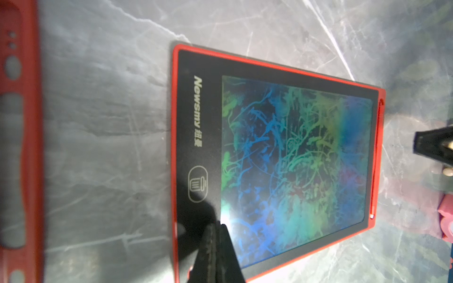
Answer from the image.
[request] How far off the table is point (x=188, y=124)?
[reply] 0.0cm
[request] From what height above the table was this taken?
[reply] 9.3cm
